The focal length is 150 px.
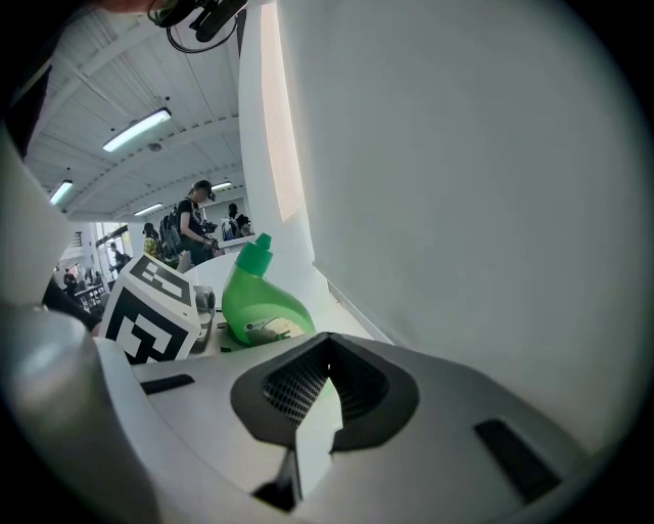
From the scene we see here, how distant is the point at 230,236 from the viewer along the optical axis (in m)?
1.325

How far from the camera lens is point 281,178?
441 millimetres

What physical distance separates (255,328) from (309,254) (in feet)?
1.209

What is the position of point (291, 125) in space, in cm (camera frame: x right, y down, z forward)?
(-12.0, -43.9, 40.4)

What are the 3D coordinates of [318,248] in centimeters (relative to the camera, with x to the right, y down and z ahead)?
(-3.0, -3.4, 45.4)

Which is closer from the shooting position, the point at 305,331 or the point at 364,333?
the point at 305,331

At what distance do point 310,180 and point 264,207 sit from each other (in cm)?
18.0

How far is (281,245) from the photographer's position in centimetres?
48.8

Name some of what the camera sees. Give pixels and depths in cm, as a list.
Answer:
- bottle [260,302]: 14.8 cm

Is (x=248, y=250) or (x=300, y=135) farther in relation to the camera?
(x=300, y=135)

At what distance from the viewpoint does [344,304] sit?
0.566 metres

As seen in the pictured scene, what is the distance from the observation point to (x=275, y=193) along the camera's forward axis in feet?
1.471

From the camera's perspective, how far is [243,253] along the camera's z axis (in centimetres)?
14.9

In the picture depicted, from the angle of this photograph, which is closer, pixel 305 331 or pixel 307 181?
pixel 305 331

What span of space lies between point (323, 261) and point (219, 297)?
71.7 centimetres

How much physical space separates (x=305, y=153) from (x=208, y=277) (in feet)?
3.073

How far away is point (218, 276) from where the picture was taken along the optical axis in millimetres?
861

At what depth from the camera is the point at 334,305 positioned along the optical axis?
591 mm
